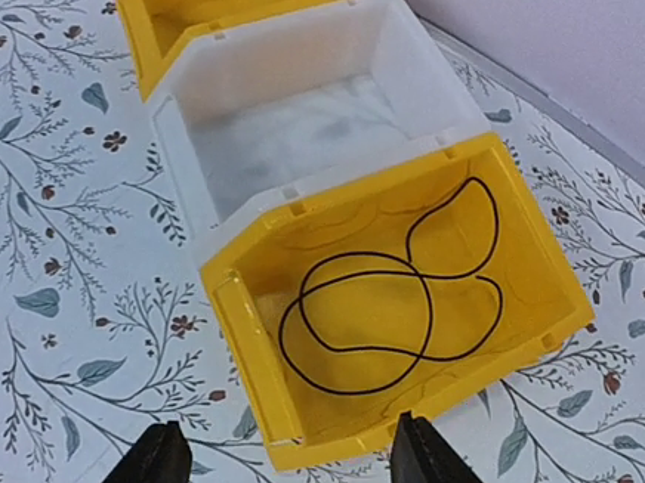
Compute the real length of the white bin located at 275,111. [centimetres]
17.9 cm.
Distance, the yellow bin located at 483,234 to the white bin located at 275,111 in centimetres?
16.6 cm.
